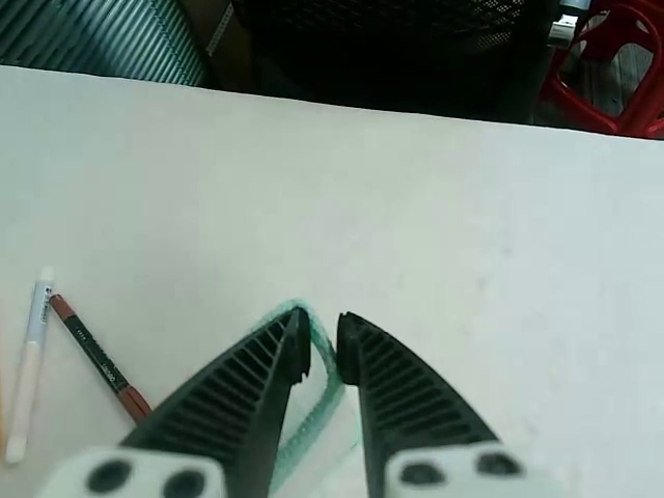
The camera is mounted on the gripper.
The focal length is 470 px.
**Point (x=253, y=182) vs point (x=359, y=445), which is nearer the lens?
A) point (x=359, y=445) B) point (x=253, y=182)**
A)

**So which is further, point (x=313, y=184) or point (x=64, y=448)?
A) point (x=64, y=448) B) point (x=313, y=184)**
B)

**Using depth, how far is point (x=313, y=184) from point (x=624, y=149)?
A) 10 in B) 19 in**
A)

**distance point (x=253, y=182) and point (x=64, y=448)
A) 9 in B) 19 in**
A)

